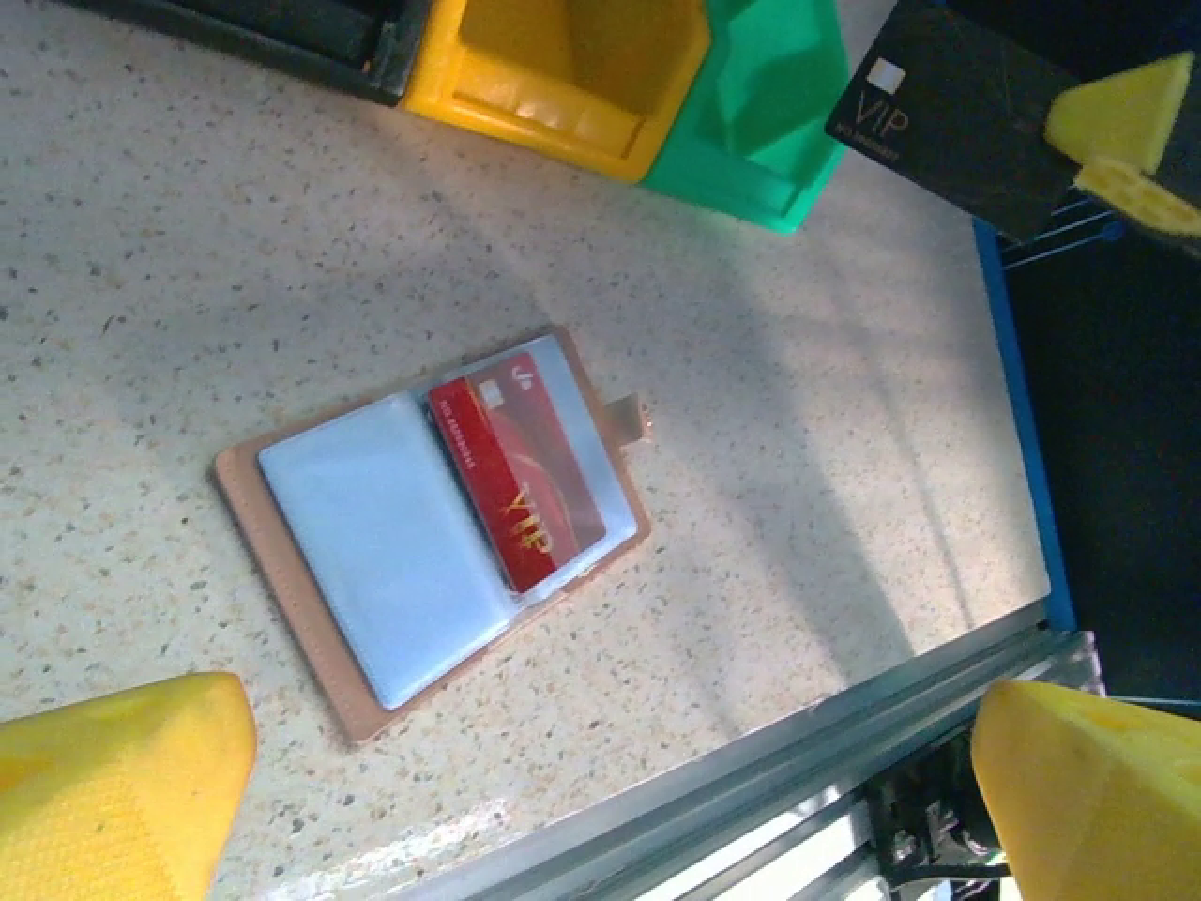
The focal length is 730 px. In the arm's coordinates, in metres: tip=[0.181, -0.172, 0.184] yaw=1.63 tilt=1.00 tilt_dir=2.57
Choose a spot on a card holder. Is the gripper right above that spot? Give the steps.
Card holder: pixel (368, 535)
Going straight down, the gripper lands at: (226, 677)
Offset right in the image ≈ 0.037 m
Offset up in the image ≈ 0.046 m
Image right, in the arm's axes = (cos(yaw), sin(yaw)) = (cos(1.63), sin(1.63)) = (-0.059, 0.998)
Image up, in the arm's axes = (-sin(yaw), cos(yaw)) = (-0.998, -0.059)
Move = offset right × image right + offset up × image up = 0.037 × (-0.059, 0.998) + 0.046 × (-0.998, -0.059) = (-0.048, 0.034) m
New position = tip + move = (0.181, -0.172) + (-0.048, 0.034) = (0.133, -0.138) m
Distance to move = √((-0.048)² + 0.034²) = 0.059 m
Lined up (within 0.02 m)? 0.059 ≥ 0.02, so no
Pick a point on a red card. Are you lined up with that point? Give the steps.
Red card: pixel (524, 481)
Going straight down, the gripper lands at: (226, 677)
Offset right in the image ≈ 0.098 m
Offset up in the image ≈ 0.074 m
Image right, in the arm's axes = (cos(yaw), sin(yaw)) = (cos(1.63), sin(1.63)) = (-0.059, 0.998)
Image up, in the arm's axes = (-sin(yaw), cos(yaw)) = (-0.998, -0.059)
Move = offset right × image right + offset up × image up = 0.098 × (-0.059, 0.998) + 0.074 × (-0.998, -0.059) = (-0.080, 0.093) m
New position = tip + move = (0.181, -0.172) + (-0.080, 0.093) = (0.101, -0.079) m
Distance to move = √((-0.080)² + 0.093²) = 0.123 m
Lined up (within 0.02 m)? 0.123 ≥ 0.02, so no
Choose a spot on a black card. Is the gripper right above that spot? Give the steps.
Black card: pixel (939, 113)
Going straight down, the gripper lands at: (226, 677)
Offset right in the image ≈ 0.165 m
Offset up in the image ≈ 0.193 m
Image right, in the arm's axes = (cos(yaw), sin(yaw)) = (cos(1.63), sin(1.63)) = (-0.059, 0.998)
Image up, in the arm's axes = (-sin(yaw), cos(yaw)) = (-0.998, -0.059)
Move = offset right × image right + offset up × image up = 0.165 × (-0.059, 0.998) + 0.193 × (-0.998, -0.059) = (-0.202, 0.153) m
New position = tip + move = (0.181, -0.172) + (-0.202, 0.153) = (-0.021, -0.019) m
Distance to move = √((-0.202)² + 0.153²) = 0.253 m
Lined up (within 0.02 m)? 0.253 ≥ 0.02, so no
